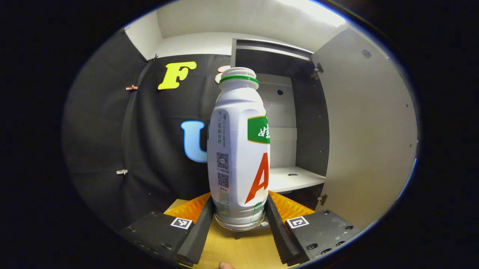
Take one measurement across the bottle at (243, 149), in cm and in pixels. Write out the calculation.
Physical size ≈ 5.5 cm
Opposite edges: (207, 149), (269, 149)
Size in pixels = 269 − 207 = 62 px
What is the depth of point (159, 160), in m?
0.671
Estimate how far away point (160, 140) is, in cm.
68.3
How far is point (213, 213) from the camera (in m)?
0.111
